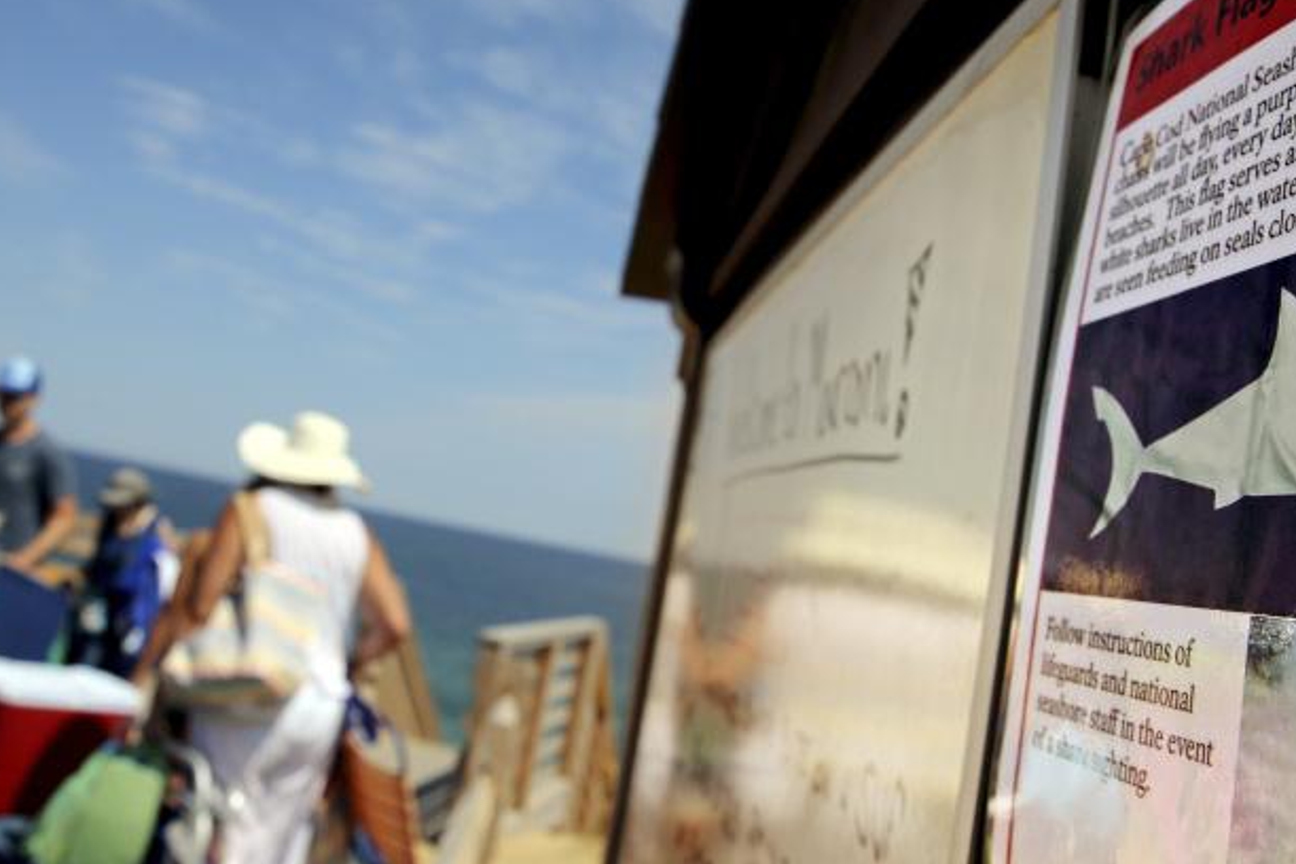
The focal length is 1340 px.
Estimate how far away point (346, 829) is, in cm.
403.8
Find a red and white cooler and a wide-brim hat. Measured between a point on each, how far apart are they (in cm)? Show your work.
Red and white cooler: pixel (28, 731), depth ≈ 391.6 cm
Wide-brim hat: pixel (301, 452), depth ≈ 391.1 cm
Offset in the image plane ≈ 114.1 cm
Depth offset = 391.6 − 391.1 = 0.5 cm
Distance = √(offset in the image plane² + depth offset²) = √(114.1² + 0.5²) = 114.1 cm
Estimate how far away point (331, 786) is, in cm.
398.1
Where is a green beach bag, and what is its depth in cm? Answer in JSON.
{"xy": [102, 820], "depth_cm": 339.7}
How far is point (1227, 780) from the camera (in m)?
1.190
